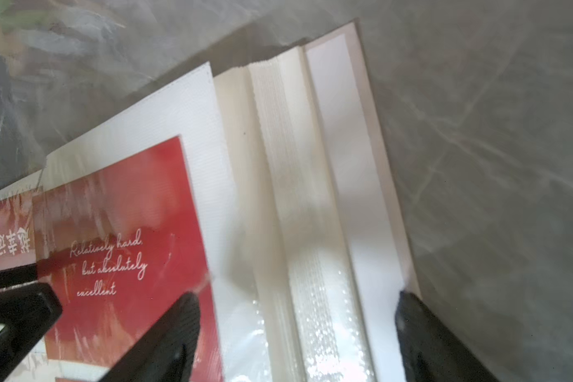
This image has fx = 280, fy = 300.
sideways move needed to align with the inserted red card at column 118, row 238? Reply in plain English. Lining my fingers up with the inserted red card at column 118, row 238 takes a sideways move of 3.6in left.
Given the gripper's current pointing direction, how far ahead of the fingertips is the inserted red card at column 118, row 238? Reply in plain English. Looking down the gripper's axis, the fingertips are behind the inserted red card at column 118, row 238 by 1.7in.
